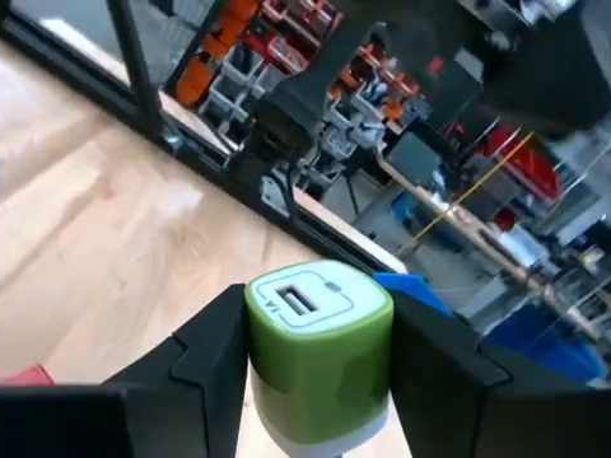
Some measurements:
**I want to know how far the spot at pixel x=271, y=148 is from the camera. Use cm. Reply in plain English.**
Roughly 54.1 cm.

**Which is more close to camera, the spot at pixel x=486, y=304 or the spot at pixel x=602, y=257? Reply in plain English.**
The spot at pixel x=486, y=304.

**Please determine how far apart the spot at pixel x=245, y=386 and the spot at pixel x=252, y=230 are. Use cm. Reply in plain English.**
~44.2 cm

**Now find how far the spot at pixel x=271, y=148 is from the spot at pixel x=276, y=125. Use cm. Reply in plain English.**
Roughly 3.7 cm in a straight line.

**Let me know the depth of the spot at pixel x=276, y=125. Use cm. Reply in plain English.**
51.4 cm.

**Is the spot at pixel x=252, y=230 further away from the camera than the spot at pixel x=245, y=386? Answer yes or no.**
Yes

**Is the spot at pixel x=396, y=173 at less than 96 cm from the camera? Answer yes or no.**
No

